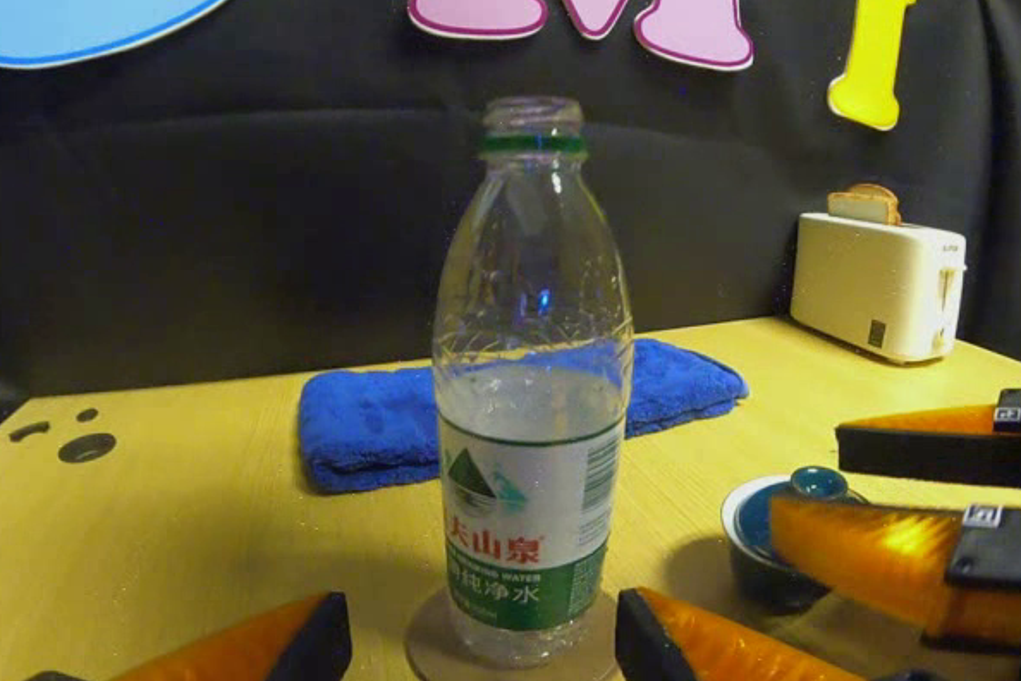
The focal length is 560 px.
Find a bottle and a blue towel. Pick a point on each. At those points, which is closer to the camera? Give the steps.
Bottle: at (533, 298), depth: about 12.3 cm
Blue towel: at (366, 410), depth: about 34.0 cm
Compare the depths: 12.3 < 34.0
Answer: bottle
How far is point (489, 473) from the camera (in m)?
0.135
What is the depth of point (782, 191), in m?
0.502
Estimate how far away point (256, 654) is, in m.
0.096
